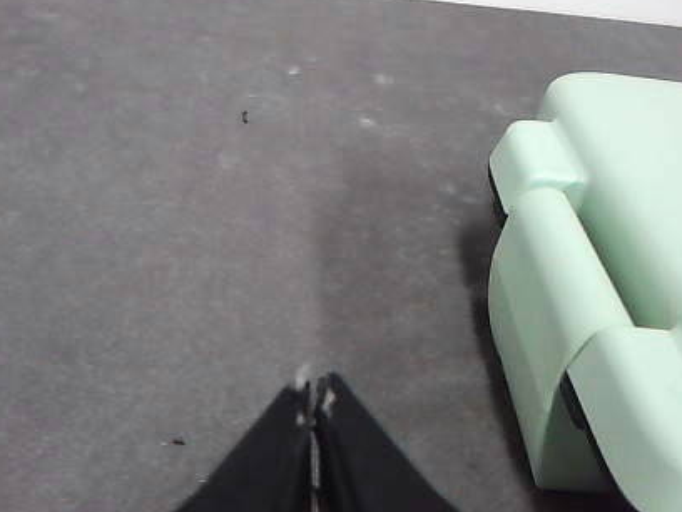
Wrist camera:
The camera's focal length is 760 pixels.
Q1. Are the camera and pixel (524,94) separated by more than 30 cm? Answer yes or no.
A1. yes

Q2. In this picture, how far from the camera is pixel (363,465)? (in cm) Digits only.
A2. 9.1

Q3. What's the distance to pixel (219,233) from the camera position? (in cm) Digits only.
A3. 35.2

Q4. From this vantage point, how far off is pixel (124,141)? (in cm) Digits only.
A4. 40.6

